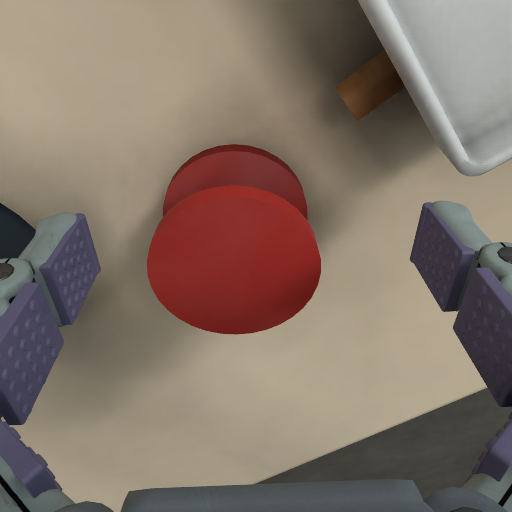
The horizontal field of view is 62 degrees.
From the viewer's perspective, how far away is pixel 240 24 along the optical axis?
162 millimetres

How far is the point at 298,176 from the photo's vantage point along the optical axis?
20.0 centimetres

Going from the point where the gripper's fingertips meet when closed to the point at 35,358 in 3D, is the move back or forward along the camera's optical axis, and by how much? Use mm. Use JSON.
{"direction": "back", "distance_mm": 38}

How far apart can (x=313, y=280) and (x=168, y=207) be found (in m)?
0.077

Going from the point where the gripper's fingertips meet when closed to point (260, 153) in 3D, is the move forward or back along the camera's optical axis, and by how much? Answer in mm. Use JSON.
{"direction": "forward", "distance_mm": 47}

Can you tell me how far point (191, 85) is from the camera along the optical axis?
0.573ft

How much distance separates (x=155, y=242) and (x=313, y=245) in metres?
0.061

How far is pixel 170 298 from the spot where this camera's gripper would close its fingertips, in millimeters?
57

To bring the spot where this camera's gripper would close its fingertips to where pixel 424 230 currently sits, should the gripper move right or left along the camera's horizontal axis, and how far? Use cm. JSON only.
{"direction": "right", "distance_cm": 5.4}

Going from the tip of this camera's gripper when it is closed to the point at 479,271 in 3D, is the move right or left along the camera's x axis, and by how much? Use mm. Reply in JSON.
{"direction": "right", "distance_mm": 56}

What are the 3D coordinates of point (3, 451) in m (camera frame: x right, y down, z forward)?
(-0.041, 0.032, 0.069)

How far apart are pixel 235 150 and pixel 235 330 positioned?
0.080 m

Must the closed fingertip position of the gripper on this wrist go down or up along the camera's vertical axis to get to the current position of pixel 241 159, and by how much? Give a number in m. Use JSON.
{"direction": "up", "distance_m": 0.035}

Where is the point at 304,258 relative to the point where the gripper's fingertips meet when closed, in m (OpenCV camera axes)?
(0.019, 0.008, 0.027)

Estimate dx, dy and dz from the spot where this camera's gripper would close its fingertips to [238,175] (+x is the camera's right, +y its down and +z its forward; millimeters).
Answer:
(-8, -29, 47)

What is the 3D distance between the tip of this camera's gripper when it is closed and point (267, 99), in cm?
7.1

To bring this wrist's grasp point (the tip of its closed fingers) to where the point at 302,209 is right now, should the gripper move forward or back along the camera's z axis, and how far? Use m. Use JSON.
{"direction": "forward", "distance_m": 0.061}

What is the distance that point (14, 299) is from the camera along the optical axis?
0.099m

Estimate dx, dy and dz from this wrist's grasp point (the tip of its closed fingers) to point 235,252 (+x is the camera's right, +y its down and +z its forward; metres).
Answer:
(-0.008, 0.006, 0.024)

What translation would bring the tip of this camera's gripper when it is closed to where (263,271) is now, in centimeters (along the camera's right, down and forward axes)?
(0.3, 1.3, 3.0)
